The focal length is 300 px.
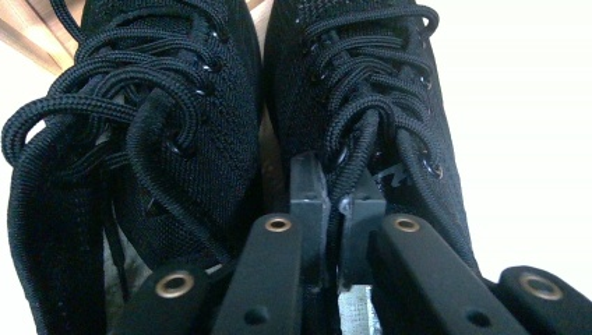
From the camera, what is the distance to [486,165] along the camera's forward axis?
0.194 meters

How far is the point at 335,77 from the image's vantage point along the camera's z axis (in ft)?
0.365

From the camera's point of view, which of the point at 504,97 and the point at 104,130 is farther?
the point at 504,97

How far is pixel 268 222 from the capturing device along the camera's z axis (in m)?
0.075

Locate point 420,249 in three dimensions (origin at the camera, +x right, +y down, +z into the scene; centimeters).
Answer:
(2.7, 1.8, 6.5)

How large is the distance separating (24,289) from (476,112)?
0.238 m

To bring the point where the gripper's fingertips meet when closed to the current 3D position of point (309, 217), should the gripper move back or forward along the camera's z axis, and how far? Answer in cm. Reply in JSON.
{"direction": "back", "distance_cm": 3.4}

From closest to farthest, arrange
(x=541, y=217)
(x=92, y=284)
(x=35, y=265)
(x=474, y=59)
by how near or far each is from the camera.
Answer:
(x=35, y=265) → (x=92, y=284) → (x=541, y=217) → (x=474, y=59)

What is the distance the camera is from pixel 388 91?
0.108m

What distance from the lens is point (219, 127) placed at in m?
0.107

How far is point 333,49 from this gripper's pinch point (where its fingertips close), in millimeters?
55

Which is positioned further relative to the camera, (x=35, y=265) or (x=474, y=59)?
(x=474, y=59)

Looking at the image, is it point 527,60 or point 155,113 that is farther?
point 527,60

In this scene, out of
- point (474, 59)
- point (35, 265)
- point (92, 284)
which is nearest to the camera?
point (35, 265)

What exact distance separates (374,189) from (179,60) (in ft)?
0.260

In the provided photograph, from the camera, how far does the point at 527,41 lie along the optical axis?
0.214 m

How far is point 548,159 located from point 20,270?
0.265 meters

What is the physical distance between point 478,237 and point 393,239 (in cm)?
14.9

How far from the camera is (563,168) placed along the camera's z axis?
0.640ft

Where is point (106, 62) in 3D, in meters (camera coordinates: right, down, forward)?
(-0.064, -0.036, 0.102)

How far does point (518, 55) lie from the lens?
21.1cm

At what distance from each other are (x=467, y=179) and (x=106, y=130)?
7.67 inches

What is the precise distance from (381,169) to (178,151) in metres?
0.062

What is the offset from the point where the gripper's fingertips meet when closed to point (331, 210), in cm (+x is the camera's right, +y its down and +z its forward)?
(0.0, 0.4, -3.1)

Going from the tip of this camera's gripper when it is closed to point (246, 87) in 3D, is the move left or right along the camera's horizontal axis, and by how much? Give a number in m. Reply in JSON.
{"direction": "left", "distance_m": 0.031}

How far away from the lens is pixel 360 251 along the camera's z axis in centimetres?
8.2

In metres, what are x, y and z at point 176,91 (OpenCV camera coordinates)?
(-0.034, -0.022, 0.086)
